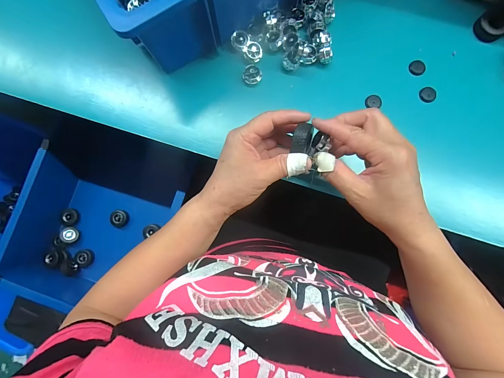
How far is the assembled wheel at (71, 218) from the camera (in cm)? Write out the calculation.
Endpoints: (60, 217), (80, 217)
Actual size ≈ 4.3 cm
Size in pixels = 80 - 60 = 20 px
Focal length ≈ 250 px
Depth = focal length × actual size / size in pixels = 250 × 4.3 / 20 = 53.8 cm
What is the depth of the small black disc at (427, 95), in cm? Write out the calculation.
Endpoints: (418, 94), (436, 94)
Actual size ≈ 2.4 cm
Size in pixels = 436 - 418 = 18 px
Depth = focal length × actual size / size in pixels = 250 × 2.4 / 18 = 33.3 cm
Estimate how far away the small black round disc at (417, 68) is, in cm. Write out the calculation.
Endpoints: (408, 68), (425, 68)
Actual size ≈ 2.4 cm
Size in pixels = 425 - 408 = 17 px
Depth = focal length × actual size / size in pixels = 250 × 2.4 / 17 = 35.3 cm
